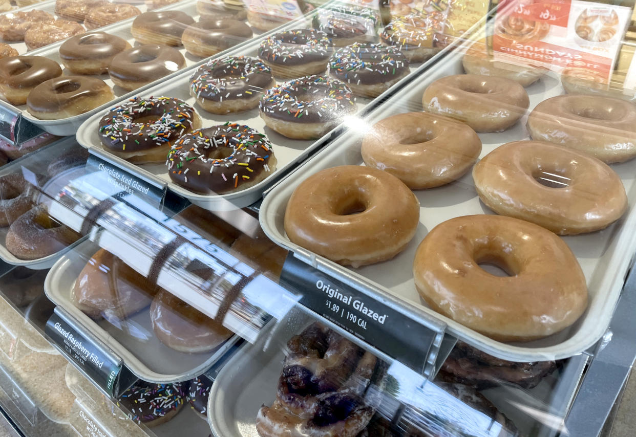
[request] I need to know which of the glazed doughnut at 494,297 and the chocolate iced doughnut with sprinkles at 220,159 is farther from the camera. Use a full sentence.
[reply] Of the glazed doughnut at 494,297 and the chocolate iced doughnut with sprinkles at 220,159, the one sitting further away is the chocolate iced doughnut with sprinkles.
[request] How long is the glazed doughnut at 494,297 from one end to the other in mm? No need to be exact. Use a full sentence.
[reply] Judging from the image, the glazed doughnut at 494,297 is about 108 millimetres long.
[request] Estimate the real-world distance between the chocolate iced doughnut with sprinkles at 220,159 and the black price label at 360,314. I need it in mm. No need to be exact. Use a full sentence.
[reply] The black price label at 360,314 lies at a distance from the chocolate iced doughnut with sprinkles at 220,159 of about 214 millimetres.
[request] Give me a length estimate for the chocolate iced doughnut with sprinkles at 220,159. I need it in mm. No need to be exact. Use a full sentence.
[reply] The span of the chocolate iced doughnut with sprinkles at 220,159 along its longest direction is 87 millimetres.
